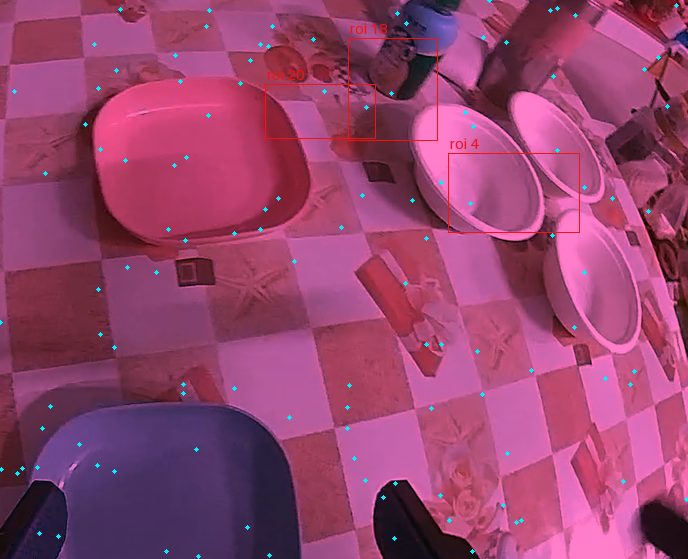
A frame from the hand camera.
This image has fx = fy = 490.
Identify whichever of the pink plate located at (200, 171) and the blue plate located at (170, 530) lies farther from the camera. The pink plate, it's more distant.
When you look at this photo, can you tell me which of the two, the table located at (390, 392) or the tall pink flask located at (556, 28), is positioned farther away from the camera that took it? The tall pink flask is further.
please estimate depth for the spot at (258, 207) Somewhere near 326 millimetres.
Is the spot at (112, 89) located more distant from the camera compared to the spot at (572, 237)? no
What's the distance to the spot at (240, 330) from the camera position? Close to 288 millimetres.
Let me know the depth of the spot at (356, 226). Close to 354 millimetres.
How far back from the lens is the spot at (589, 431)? 377 millimetres or so.
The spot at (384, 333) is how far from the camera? It's roughly 327 millimetres from the lens.
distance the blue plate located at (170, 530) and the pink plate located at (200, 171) Just about 234 millimetres.
